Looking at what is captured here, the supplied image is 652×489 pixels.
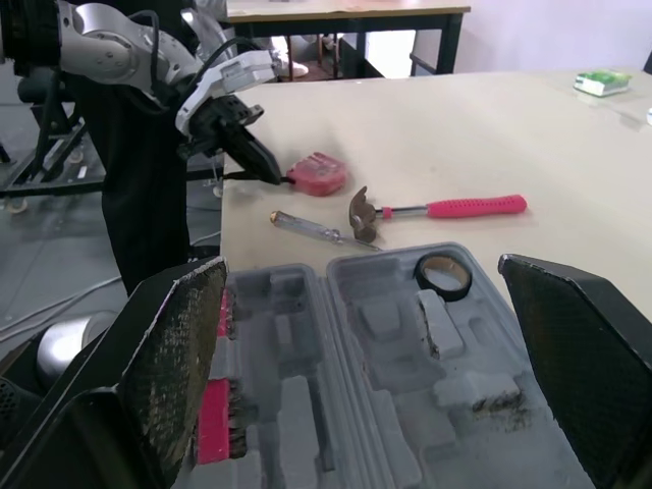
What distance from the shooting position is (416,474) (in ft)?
0.647

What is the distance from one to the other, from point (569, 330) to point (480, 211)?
342 mm

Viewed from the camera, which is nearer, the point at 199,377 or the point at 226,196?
the point at 199,377

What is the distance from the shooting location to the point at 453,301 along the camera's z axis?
30.0 centimetres

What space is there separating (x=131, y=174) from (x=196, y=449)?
70.8 centimetres

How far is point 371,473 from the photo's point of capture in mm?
198

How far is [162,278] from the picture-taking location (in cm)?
7.4

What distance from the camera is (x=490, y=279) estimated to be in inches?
12.31

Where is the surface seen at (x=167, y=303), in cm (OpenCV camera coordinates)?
(-2.7, 1.0, 6.8)

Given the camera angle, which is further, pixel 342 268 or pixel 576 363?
pixel 342 268

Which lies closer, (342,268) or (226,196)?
(342,268)

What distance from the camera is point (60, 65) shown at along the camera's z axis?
0.357m

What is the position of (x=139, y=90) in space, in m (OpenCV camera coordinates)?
(-0.209, -0.172, 0.447)

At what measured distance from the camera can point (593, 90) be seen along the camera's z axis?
718 millimetres

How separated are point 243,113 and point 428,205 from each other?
0.215m

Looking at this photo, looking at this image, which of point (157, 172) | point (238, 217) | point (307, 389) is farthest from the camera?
point (157, 172)

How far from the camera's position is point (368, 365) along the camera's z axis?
0.254 metres

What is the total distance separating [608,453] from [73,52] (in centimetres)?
44.3

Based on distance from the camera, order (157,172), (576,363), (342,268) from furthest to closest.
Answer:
1. (157,172)
2. (342,268)
3. (576,363)

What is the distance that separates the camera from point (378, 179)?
1.529ft

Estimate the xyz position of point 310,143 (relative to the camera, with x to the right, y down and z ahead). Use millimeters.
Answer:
(-20, -134, 534)

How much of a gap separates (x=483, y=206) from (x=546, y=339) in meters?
0.336
